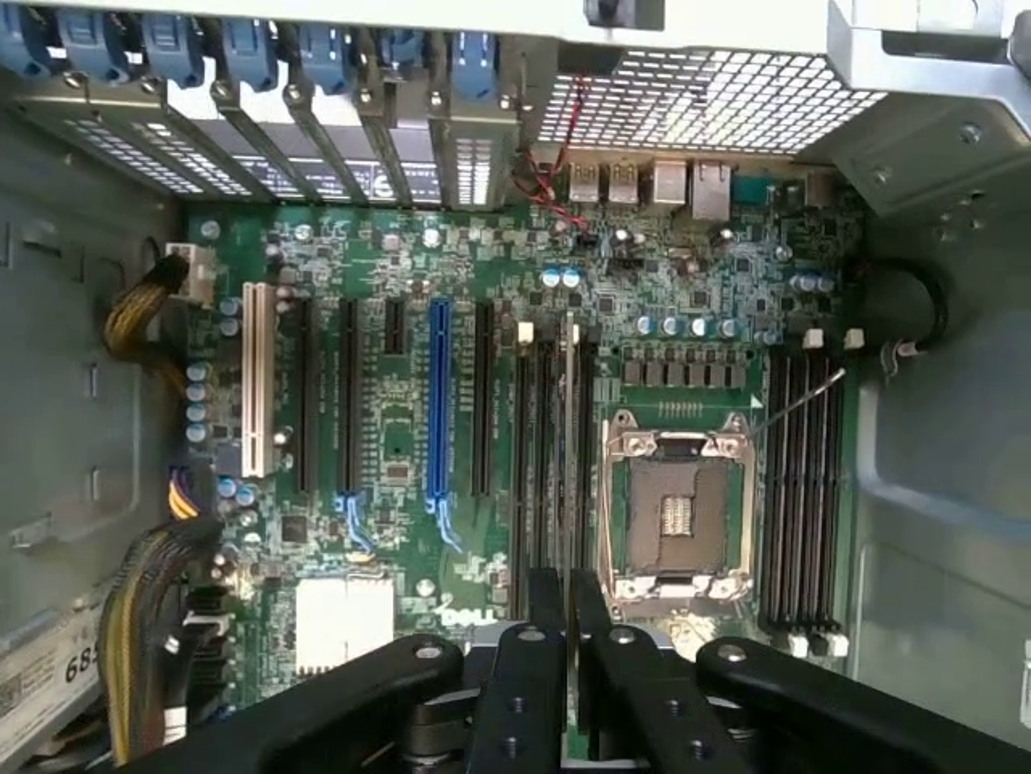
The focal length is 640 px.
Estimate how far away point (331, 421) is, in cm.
29.4
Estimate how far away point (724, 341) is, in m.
0.307
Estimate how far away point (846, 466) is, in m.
0.314
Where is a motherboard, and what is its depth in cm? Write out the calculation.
Location: (445, 402)
Endpoints: (183, 457), (851, 421)
Size in the image = √((851 − 183)² + (457 − 421)²) = 669 px
Real size ≈ 32.0 cm
Depth = focal length × real size ÷ size in the image = 640 × 32.0 ÷ 669 = 30.6 cm
